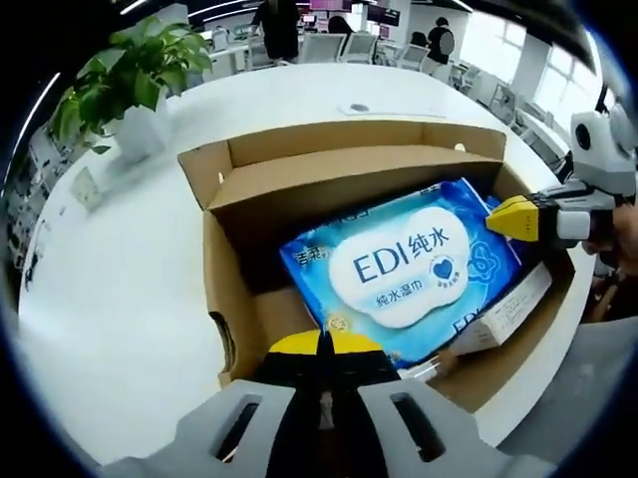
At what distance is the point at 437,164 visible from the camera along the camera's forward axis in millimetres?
143

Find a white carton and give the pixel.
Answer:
(508,304)

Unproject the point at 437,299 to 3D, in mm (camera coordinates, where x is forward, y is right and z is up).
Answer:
(124, 75, -42)

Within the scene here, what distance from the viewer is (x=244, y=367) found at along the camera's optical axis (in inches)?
3.25

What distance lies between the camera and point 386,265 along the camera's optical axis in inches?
5.32

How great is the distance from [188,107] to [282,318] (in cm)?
65.9

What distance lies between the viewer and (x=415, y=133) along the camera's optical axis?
0.283 m

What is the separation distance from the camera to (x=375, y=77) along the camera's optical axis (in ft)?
1.895

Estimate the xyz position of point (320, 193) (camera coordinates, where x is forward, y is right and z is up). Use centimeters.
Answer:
(13.1, -0.4, 2.7)

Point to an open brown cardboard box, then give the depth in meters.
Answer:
[340, 134], 0.256 meters

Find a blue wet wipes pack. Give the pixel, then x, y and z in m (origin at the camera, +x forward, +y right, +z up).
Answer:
(399, 264), at (0.135, 0.049, -0.019)

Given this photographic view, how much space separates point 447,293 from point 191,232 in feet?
0.834

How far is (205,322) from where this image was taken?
0.155 meters

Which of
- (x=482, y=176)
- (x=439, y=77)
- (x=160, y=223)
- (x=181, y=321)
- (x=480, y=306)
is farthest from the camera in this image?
(x=439, y=77)

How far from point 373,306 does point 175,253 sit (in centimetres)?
20.8

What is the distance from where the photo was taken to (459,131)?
8.73 inches

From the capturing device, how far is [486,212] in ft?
0.449

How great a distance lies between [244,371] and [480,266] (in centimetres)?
16.9

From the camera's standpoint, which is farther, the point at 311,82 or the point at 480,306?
the point at 311,82

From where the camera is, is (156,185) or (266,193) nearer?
(266,193)

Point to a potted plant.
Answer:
[130,70]
